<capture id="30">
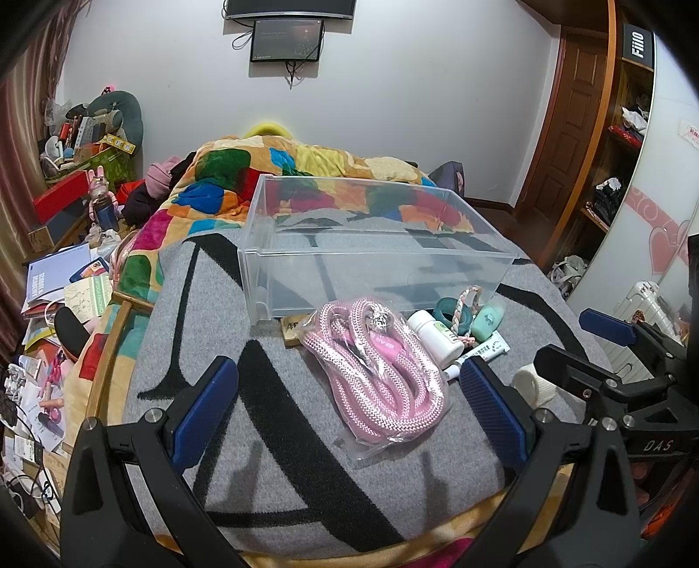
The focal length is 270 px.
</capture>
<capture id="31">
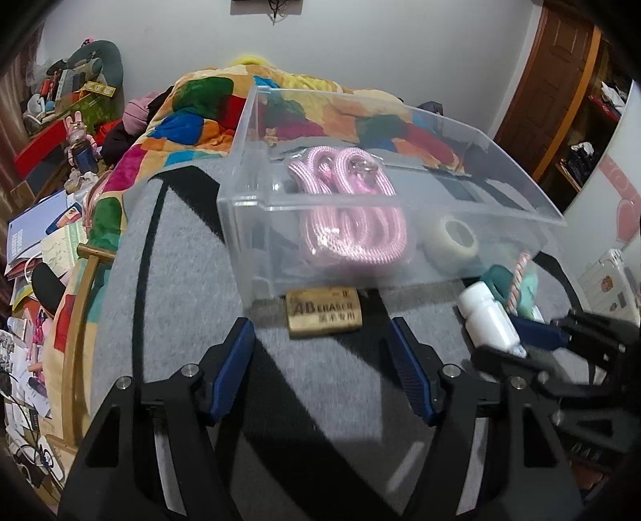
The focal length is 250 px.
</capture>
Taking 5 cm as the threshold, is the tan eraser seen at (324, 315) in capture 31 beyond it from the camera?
Yes.
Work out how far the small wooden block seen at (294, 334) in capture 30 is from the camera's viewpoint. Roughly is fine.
It's about 21 cm away.
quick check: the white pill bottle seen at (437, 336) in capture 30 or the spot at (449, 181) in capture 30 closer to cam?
The white pill bottle seen at (437, 336) in capture 30, by the look of it.
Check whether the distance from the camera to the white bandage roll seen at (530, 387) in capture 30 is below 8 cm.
No.
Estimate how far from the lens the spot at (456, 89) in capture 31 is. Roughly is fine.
Roughly 141 cm from the viewpoint.
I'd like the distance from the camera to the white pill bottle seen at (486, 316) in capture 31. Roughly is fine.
I'd estimate 12 cm.
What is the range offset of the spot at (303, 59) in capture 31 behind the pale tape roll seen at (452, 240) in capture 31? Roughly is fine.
105 cm more distance.
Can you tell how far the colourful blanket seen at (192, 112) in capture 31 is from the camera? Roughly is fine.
Approximately 46 cm.
